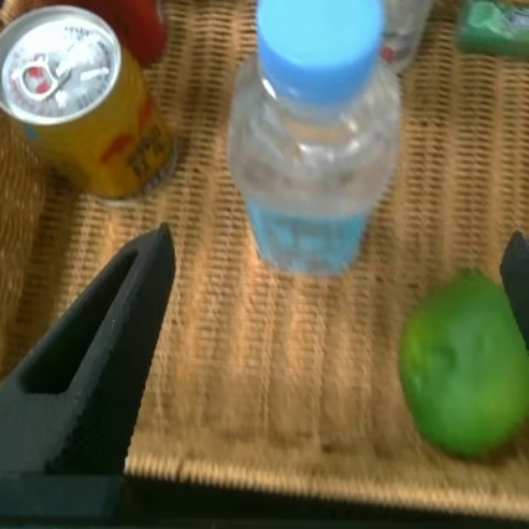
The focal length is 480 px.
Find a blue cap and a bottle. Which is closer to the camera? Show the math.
Blue cap: at (316, 34), depth ≈ 12.0 cm
Bottle: at (313, 130), depth ≈ 14.5 cm
Depths: 12.0 < 14.5
Answer: blue cap
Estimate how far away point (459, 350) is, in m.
0.209
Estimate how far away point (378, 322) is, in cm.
27.4
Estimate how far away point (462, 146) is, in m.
0.302
